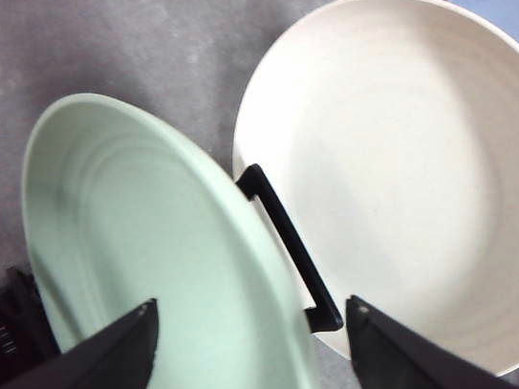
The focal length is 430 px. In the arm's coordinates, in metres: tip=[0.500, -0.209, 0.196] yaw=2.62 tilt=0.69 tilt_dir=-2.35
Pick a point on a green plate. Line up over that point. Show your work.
Green plate: at (136, 219)
Going straight down, the gripper lands at: (232, 323)
Offset right in the image ~ -0.042 m
Offset up in the image ~ 0.049 m
Image right, in the arm's axes = (cos(yaw), sin(yaw)) = (cos(2.62), sin(2.62)) = (-0.867, 0.498)
Image up, in the arm's axes = (-sin(yaw), cos(yaw)) = (-0.498, -0.867)
Move = offset right * image right + offset up * image up = -0.042 * (-0.867, 0.498) + 0.049 * (-0.498, -0.867) = (0.012, -0.063) m
Target = tip + move = (0.500, -0.209) + (0.012, -0.063) = (0.512, -0.272) m
Length of the move = sqrt(0.012**2 + (-0.063)**2) = 0.064 m
Already lined up (within 0.02 m)? 0.064 >= 0.02, so no
